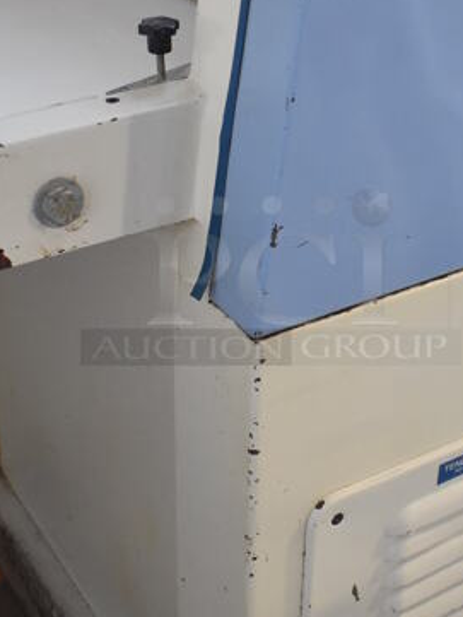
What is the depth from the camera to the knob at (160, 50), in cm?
77.6
